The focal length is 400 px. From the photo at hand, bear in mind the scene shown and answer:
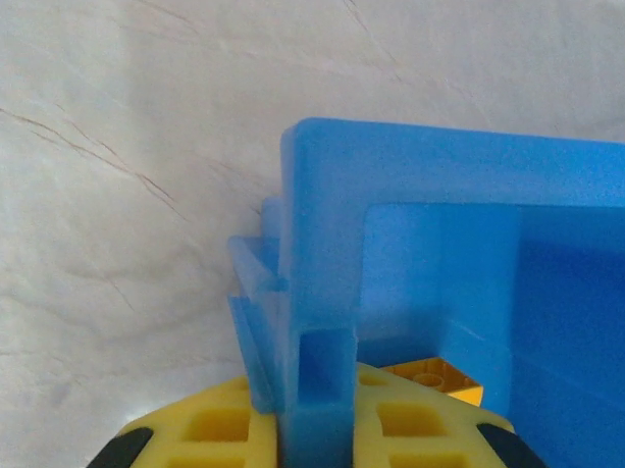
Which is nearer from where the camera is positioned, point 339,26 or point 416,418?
point 416,418

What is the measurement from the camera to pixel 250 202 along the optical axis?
0.164 metres

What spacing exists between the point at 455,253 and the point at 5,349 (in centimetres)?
18.8

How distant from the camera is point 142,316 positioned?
0.516 ft

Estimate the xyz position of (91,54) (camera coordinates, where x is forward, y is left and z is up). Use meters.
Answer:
(0.143, 0.081, 0.065)

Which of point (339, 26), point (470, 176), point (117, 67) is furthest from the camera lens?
point (339, 26)

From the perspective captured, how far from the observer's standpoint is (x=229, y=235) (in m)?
0.163

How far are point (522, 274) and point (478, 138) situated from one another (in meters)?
0.155

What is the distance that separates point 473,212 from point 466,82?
0.061 meters

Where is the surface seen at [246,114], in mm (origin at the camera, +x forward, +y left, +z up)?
(160, 27, 48)

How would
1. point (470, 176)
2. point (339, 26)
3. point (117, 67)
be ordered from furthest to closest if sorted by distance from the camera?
point (339, 26), point (117, 67), point (470, 176)

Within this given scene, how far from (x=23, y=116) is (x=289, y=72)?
0.324 ft

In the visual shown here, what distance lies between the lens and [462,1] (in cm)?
18.1

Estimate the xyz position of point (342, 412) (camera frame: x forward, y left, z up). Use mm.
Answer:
(63, -5, -28)

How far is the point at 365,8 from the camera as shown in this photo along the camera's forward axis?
169mm

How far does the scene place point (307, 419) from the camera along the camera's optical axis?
61 millimetres

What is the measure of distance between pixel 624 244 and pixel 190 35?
18.2 centimetres

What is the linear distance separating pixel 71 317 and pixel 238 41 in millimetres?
125

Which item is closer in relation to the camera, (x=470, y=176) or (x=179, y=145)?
(x=470, y=176)

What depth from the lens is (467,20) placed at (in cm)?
18.2

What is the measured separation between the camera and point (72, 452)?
155mm

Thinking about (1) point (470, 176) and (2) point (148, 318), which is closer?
(1) point (470, 176)

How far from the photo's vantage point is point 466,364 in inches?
7.75
